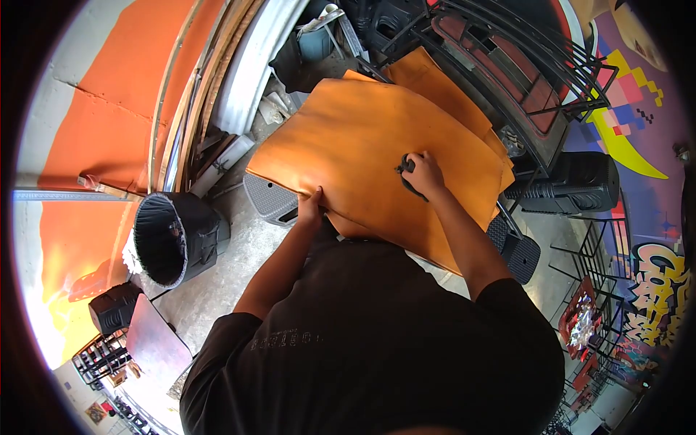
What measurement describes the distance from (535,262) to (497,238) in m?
0.61

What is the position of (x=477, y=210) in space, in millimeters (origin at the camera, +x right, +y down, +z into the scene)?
(424, -18, 706)

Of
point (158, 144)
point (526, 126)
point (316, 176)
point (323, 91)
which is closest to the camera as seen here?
point (316, 176)

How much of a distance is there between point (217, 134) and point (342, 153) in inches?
55.51

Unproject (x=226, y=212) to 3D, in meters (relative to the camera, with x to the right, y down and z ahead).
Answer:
(-1.008, -0.022, 1.531)

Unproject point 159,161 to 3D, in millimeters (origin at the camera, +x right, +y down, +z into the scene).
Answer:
(-1452, -399, 1131)

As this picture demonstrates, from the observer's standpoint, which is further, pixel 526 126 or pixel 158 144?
pixel 158 144

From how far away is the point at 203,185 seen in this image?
138.4 cm

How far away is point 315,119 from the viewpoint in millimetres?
687

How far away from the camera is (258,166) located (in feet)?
2.19

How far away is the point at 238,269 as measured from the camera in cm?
156.4

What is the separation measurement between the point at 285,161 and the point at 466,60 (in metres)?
1.87

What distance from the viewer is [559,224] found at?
1.62m

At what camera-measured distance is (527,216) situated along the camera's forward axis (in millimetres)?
1589

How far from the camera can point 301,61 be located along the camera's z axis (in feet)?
4.65

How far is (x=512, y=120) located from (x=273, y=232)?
1744mm

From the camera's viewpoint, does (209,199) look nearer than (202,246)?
No

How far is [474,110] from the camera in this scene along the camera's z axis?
1059 mm

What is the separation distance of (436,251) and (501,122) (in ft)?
5.32

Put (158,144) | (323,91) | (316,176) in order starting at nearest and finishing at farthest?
(316,176) → (323,91) → (158,144)

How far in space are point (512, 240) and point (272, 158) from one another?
127.1cm

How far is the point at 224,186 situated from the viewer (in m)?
1.51
